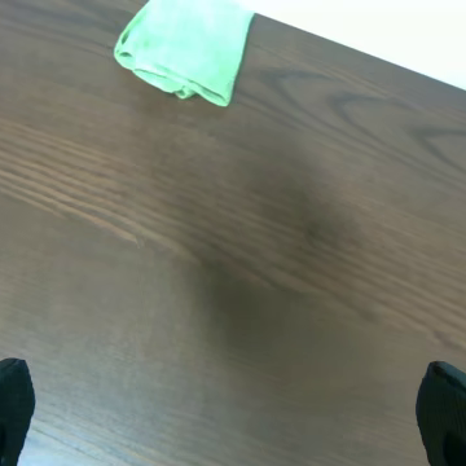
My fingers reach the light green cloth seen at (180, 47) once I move 2 inches to the left, 2 inches up and 17 inches forward.
